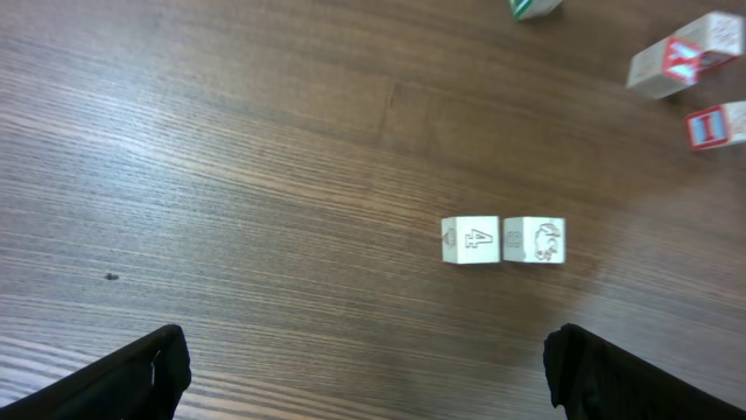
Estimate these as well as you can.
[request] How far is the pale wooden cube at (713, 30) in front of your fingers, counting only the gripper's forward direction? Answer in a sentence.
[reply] The approach depth from the fingertips to the pale wooden cube at (713, 30) is about 9.6 inches.
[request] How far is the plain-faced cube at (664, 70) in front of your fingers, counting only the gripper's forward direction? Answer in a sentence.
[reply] The approach depth from the fingertips to the plain-faced cube at (664, 70) is about 8.7 inches.
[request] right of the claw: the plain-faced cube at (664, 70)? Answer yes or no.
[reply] Yes.
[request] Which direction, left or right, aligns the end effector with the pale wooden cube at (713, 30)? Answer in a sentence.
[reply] Compared with the jaws, the pale wooden cube at (713, 30) is off to the right.
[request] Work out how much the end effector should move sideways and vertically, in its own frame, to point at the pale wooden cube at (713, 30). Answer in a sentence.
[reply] The alignment correction needed for the pale wooden cube at (713, 30) in the gripper frame is 10.1 inches to the right and 2.7 inches up.
